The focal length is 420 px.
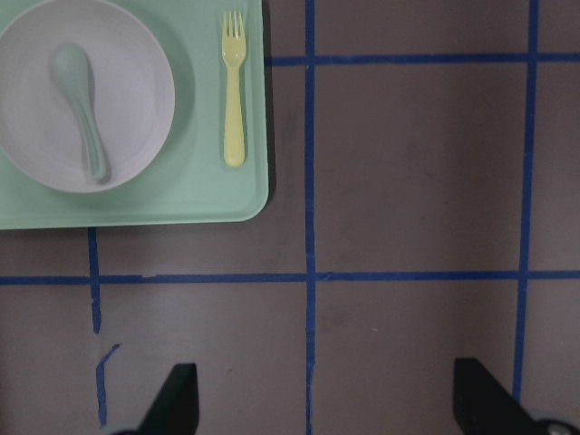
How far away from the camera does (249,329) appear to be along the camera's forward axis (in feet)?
1.560

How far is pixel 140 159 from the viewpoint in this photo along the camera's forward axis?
447 millimetres

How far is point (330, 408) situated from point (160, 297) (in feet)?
0.762

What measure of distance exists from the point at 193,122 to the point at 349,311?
26.7 centimetres

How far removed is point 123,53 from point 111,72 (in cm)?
2.5

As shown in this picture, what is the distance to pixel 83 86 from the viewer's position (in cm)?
43.9

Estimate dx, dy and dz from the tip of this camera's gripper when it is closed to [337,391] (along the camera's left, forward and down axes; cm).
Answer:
(-4.1, 32.3, 14.1)

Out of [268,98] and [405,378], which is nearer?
[268,98]

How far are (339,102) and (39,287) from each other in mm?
391

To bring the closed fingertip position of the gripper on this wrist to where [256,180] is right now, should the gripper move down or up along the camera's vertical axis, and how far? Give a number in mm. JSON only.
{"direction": "up", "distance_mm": 99}

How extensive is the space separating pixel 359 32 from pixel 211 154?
200mm

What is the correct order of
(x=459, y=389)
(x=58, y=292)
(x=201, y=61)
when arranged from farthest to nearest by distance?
(x=58, y=292) → (x=201, y=61) → (x=459, y=389)

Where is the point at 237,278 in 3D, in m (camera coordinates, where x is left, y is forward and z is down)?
(0.059, 0.468, 0.066)

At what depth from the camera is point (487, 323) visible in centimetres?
47.2

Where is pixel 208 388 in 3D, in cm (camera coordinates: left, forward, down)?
(9.5, 48.5, 19.5)

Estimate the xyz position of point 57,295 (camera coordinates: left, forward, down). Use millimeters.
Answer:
(263, 473, 87)

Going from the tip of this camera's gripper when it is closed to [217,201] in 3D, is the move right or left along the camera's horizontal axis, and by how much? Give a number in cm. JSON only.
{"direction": "left", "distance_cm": 9.1}

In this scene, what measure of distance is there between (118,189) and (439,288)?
14.50 inches

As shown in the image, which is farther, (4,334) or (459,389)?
(4,334)

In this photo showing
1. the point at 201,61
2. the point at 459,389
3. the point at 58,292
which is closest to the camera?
the point at 459,389

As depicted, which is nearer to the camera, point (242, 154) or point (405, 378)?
point (242, 154)

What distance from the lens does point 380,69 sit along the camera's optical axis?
439 mm

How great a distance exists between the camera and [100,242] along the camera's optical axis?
0.466m

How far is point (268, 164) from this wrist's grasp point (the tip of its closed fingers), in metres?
0.316

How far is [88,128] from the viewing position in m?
0.443

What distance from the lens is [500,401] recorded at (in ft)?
0.379

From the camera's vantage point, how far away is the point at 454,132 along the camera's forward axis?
44.6 cm
